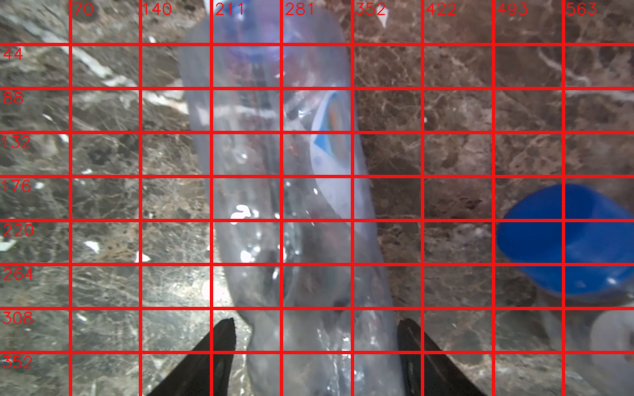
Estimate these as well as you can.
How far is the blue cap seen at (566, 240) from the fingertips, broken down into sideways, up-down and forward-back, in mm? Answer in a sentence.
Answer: You'd move 73mm to the right, 51mm up and 10mm back.
